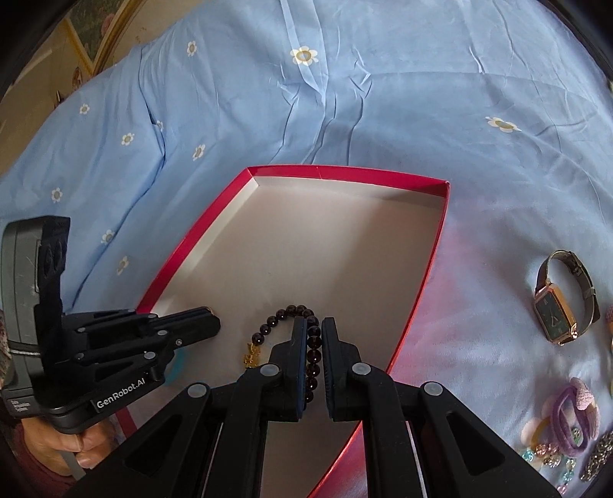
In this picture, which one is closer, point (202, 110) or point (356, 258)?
point (356, 258)

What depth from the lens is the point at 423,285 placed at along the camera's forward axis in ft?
0.347

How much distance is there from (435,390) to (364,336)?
6.5 cm

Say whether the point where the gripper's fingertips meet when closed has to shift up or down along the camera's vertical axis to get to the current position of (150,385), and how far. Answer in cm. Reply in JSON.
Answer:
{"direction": "down", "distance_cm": 2.9}

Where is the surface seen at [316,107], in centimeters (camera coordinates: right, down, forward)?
(0.8, -26.0, 33.4)

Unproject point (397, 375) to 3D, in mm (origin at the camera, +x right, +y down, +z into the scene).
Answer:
(46, 60, 109)

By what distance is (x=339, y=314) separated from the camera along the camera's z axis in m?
0.143

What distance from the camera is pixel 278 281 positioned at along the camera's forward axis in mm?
175

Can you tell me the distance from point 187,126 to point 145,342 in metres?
0.607

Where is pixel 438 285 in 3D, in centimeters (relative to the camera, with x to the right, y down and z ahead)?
(7.9, 1.4, 13.0)

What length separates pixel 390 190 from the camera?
174mm

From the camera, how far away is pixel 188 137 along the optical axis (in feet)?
1.661

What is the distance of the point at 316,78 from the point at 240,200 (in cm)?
25.9

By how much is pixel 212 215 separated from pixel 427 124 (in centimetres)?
26.7

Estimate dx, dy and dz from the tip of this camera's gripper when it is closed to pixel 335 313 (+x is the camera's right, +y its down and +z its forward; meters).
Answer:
(0.014, -0.005, 0.015)

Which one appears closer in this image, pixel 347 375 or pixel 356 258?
pixel 347 375

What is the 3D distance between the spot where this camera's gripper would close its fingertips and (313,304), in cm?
2.6

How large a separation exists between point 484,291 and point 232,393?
0.466ft

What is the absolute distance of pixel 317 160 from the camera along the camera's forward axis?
0.278m

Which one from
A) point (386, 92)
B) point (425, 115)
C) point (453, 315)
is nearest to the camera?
point (453, 315)

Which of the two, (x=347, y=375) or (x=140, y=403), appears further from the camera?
(x=140, y=403)

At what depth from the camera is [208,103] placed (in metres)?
0.423

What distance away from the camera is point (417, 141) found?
20.4 cm

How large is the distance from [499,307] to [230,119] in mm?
536

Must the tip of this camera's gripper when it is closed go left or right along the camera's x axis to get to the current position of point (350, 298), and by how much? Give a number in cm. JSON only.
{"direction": "right", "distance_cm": 2.4}

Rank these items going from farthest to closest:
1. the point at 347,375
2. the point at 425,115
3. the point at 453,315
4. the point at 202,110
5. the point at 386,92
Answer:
the point at 202,110 → the point at 386,92 → the point at 425,115 → the point at 453,315 → the point at 347,375

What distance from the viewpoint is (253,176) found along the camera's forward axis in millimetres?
253
